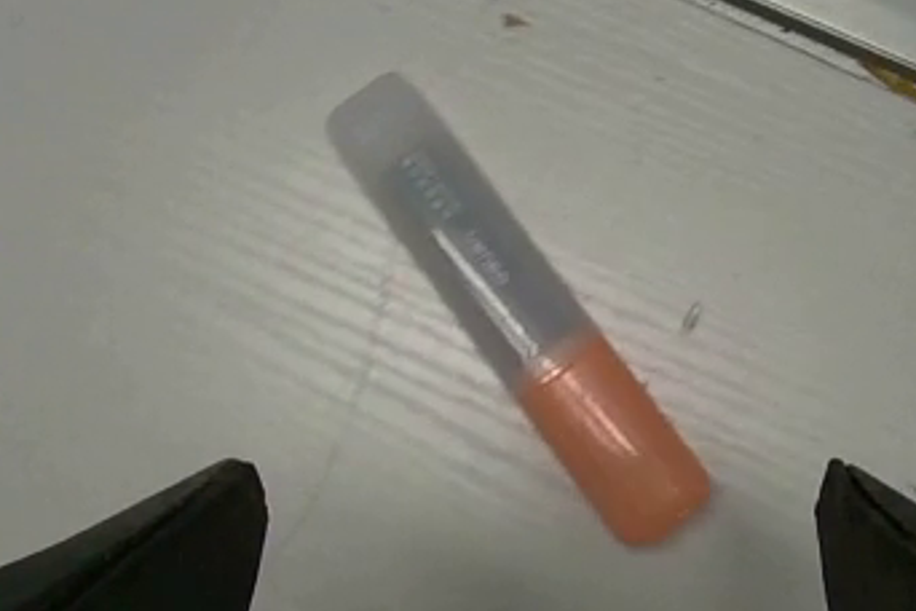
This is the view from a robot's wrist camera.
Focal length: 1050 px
Q1. How far is the fingertip position from the orange cap?
A1. ~0.076 meters

Q2. Is the orange-capped white marker positioned less than 0.069 meters from the arm's fingertips?
A2. no

